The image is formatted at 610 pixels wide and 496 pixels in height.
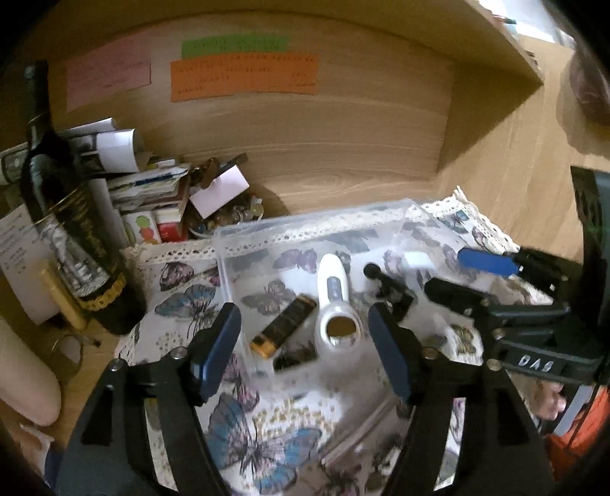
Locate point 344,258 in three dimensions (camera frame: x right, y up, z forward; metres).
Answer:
(0.053, -0.016, 0.309)

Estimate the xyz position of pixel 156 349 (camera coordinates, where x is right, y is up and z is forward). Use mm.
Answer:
(-146, -101, 179)

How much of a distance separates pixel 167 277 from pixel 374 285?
0.818ft

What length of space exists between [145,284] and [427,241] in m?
0.406

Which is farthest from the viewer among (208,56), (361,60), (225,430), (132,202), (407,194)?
(407,194)

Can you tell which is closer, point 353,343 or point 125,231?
point 353,343

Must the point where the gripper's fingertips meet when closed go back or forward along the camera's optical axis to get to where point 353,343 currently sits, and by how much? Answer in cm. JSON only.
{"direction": "forward", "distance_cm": 4.2}

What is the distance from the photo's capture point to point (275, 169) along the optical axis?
0.355 meters

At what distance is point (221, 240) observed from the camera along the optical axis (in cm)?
21.1

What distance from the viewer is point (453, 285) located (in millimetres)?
130

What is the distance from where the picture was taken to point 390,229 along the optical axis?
14.42 inches

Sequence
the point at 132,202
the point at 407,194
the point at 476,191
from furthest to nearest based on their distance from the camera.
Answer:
1. the point at 407,194
2. the point at 476,191
3. the point at 132,202

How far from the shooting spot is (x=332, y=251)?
31.8 cm

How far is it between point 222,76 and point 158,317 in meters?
0.308

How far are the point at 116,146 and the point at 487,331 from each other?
309 mm

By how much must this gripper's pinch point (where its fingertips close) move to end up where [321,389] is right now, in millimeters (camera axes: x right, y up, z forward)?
(14, -85, 40)

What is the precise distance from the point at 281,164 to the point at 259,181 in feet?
0.146

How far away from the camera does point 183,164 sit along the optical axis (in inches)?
9.81

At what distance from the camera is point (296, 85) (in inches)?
11.11

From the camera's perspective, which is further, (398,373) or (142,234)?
(142,234)

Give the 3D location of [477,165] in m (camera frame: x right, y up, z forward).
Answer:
(0.347, 0.163, 0.355)

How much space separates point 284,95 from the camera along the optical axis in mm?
287

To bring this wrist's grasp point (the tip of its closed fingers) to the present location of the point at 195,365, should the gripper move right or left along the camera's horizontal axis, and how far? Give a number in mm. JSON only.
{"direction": "left", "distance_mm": 39}

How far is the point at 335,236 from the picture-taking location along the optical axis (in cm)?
34.0

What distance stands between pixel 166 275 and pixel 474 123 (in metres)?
0.585

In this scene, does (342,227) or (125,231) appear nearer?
(125,231)

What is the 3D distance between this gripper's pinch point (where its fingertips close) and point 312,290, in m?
0.133
